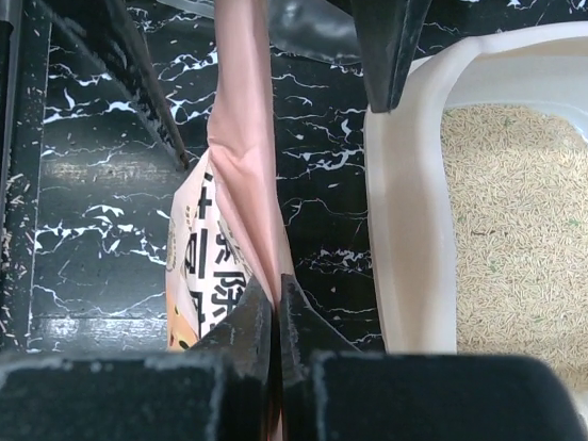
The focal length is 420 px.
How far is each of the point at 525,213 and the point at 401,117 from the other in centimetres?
18.5

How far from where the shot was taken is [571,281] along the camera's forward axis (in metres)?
0.399

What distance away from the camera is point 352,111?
43.2 cm

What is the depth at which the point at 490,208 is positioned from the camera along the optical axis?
402 mm

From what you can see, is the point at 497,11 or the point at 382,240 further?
the point at 497,11

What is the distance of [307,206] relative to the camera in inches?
16.31

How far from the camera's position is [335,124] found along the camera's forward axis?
0.429m

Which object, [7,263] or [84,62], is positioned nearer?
[7,263]

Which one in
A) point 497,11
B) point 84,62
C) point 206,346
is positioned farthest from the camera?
point 497,11

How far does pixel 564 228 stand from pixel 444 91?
0.743ft

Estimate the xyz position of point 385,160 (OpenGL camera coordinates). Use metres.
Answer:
(0.072, 0.047, -0.333)

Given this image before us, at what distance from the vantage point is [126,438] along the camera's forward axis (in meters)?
0.030

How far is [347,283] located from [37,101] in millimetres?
362

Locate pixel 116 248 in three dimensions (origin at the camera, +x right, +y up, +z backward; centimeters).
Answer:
(-17.2, -2.7, -39.7)

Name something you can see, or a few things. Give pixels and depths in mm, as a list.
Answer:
- litter box wall [406,206]: 301 mm

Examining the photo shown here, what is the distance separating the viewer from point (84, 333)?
1.259ft

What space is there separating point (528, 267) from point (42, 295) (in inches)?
18.15

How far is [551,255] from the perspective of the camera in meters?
0.397
